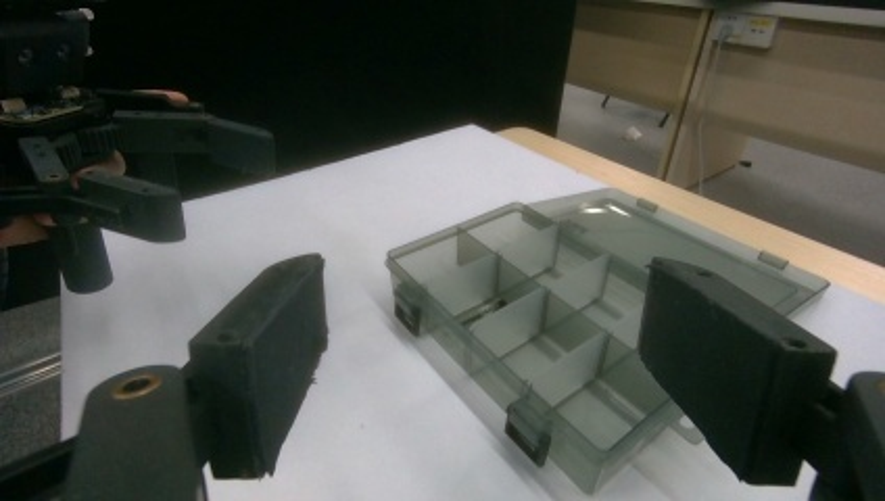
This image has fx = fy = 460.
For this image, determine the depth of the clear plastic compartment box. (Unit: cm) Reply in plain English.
29.5 cm from the camera.
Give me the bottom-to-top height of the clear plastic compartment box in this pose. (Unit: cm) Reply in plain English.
It's 4.4 cm tall.
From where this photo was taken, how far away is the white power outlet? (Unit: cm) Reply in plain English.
140.2 cm, roughly.
